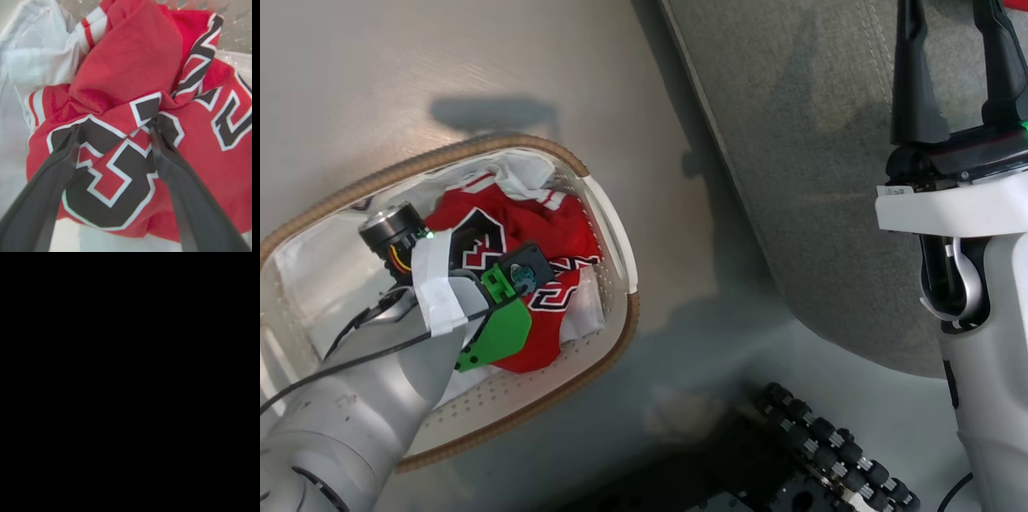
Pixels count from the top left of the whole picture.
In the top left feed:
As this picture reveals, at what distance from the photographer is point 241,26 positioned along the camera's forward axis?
0.119 meters

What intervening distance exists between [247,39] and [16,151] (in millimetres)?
201

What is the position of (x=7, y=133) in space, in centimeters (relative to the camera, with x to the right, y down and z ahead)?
(-9.8, 0.6, 13.1)

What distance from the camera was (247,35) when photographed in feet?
0.404

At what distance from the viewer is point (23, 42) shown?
0.114 meters

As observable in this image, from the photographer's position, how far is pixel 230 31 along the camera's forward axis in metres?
0.125

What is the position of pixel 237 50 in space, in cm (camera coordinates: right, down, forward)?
(8.6, -5.9, 13.7)

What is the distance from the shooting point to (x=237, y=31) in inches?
4.85

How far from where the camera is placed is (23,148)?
0.467 ft

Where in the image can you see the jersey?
(132,70)

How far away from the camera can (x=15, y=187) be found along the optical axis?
13.7 cm

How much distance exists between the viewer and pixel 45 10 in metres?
0.113
